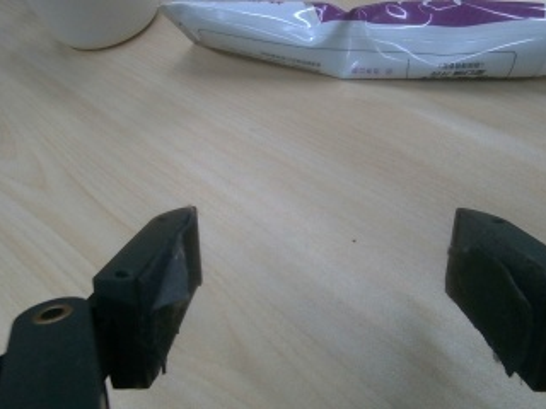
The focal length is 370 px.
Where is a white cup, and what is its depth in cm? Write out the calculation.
Pixel: (89, 24)
Opposite edges: (45, 24), (147, 24)
Apparent size = 147 - 45 = 102 px
Real size: about 5.8 cm
Depth = focal length * real size / apparent size = 370 * 5.8 / 102 = 21.0 cm
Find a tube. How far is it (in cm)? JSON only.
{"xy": [461, 38], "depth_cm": 16.4}
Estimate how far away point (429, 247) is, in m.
0.139
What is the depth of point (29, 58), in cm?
23.3
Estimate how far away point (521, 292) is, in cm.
6.9
